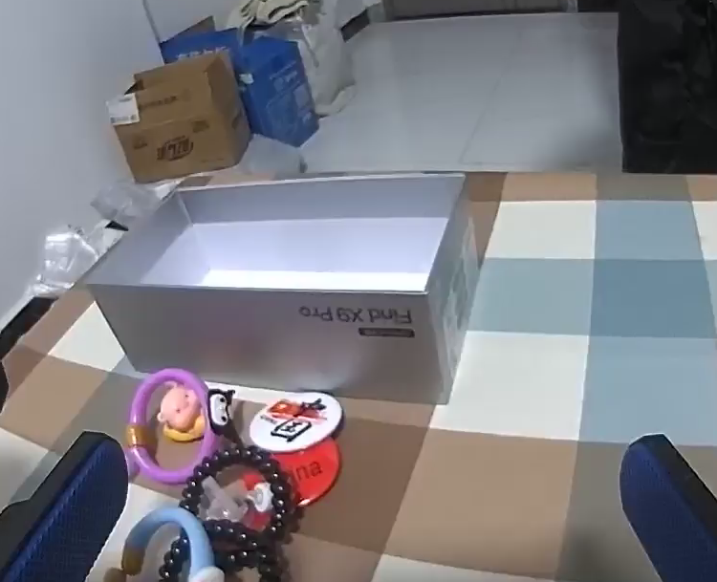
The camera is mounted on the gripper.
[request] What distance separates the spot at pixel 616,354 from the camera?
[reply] In camera coordinates, the spot at pixel 616,354 has a depth of 25.0 cm.
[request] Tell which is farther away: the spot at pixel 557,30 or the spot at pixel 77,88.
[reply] Measured from the camera, the farther of the spot at pixel 557,30 and the spot at pixel 77,88 is the spot at pixel 557,30.
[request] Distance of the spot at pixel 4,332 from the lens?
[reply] The spot at pixel 4,332 is at a depth of 103.2 cm.
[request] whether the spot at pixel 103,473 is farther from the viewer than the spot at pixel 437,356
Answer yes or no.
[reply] No
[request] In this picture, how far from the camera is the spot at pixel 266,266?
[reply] The estimated depth of the spot at pixel 266,266 from the camera is 36.0 cm.
